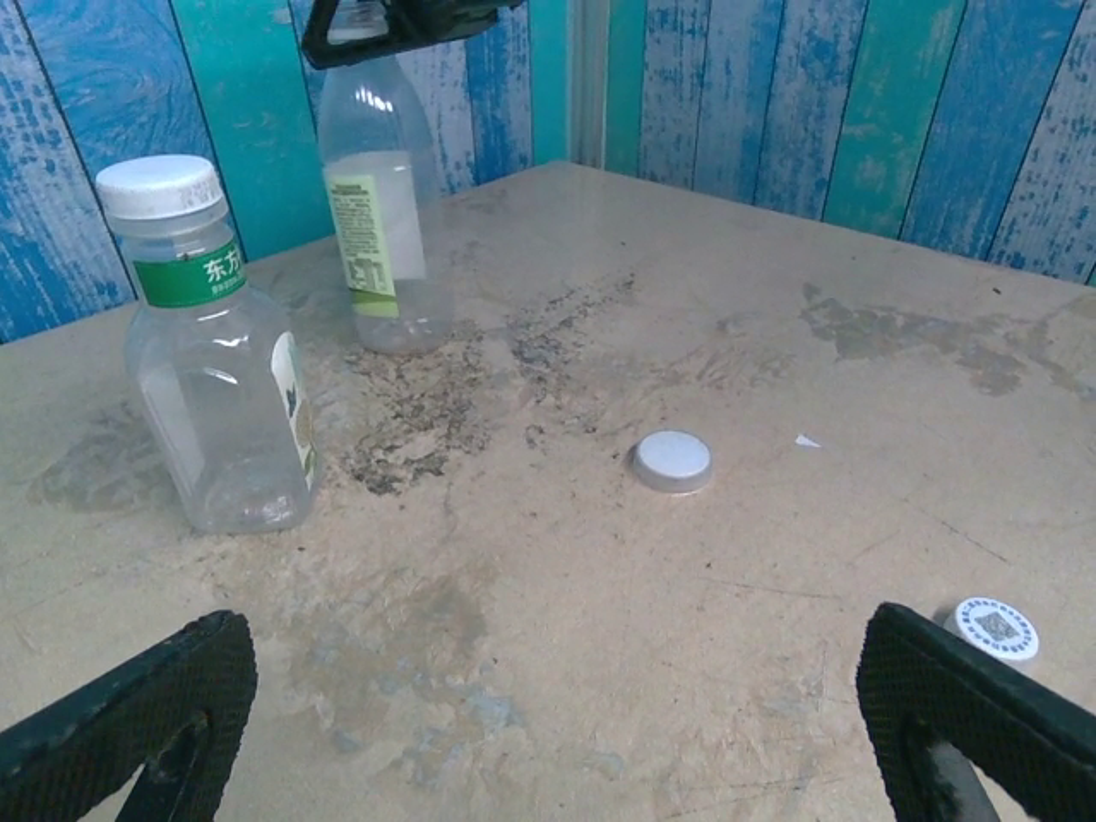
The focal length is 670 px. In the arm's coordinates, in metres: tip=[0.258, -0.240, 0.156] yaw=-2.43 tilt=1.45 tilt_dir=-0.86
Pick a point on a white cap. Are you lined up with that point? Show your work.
White cap: at (158, 187)
Spot straight below the gripper: below the image
Error right in the image ≈ -0.136 m
Error up in the image ≈ 0.173 m
Image right, in the arm's axes = (cos(yaw), sin(yaw)) = (cos(-2.43), sin(-2.43)) = (-0.757, -0.653)
Image up, in the arm's axes = (-sin(yaw), cos(yaw)) = (0.653, -0.757)
Move = error right · image right + error up · image up = -0.136 · (-0.757, -0.653) + 0.173 · (0.653, -0.757) = (0.216, -0.042) m
Target = tip + move = (0.258, -0.240) + (0.216, -0.042) = (0.474, -0.282) m
Distance to move = √(0.216² + (-0.042)²) = 0.220 m
Lined up (within 0.02 m)? 0.220 ≥ 0.02, so no
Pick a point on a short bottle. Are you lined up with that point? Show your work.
Short bottle: at (211, 351)
Spot straight below the gripper: below the image
Error right in the image ≈ -0.135 m
Error up in the image ≈ 0.170 m
Image right, in the arm's axes = (cos(yaw), sin(yaw)) = (cos(-2.43), sin(-2.43)) = (-0.757, -0.653)
Image up, in the arm's axes = (-sin(yaw), cos(yaw)) = (0.653, -0.757)
Move = error right · image right + error up · image up = -0.135 · (-0.757, -0.653) + 0.170 · (0.653, -0.757) = (0.213, -0.041) m
Target = tip + move = (0.258, -0.240) + (0.213, -0.041) = (0.471, -0.281) m
Distance to move = √(0.213² + (-0.041)²) = 0.217 m
Lined up (within 0.02 m)? 0.217 ≥ 0.02, so no
